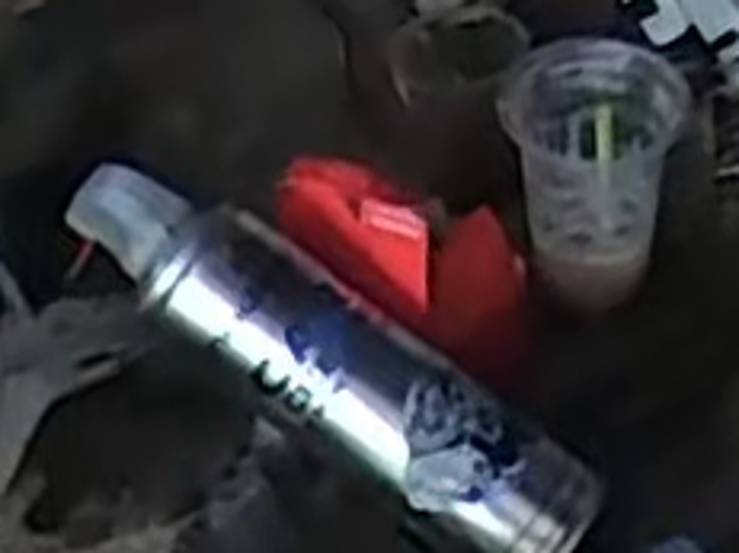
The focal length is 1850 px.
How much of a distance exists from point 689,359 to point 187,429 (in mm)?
235

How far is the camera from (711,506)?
78.9 cm

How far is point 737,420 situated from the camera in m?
0.833

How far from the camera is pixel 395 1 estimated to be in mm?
1113

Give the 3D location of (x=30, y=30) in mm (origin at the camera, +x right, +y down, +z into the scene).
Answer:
(-200, -146, 1119)

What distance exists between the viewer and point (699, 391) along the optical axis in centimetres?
84.3

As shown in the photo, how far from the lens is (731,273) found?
0.894m

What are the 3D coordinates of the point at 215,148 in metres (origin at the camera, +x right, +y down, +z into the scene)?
(-0.082, -0.069, 1.002)

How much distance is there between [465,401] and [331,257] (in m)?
0.082

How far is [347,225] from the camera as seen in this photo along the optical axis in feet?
2.512

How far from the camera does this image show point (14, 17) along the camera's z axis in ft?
3.731

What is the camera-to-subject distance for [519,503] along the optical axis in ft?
2.442

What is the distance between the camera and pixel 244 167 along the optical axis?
3.221 ft

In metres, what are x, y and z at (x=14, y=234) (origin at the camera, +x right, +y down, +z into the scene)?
(-0.165, -0.020, 0.887)

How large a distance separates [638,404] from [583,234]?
0.098 meters
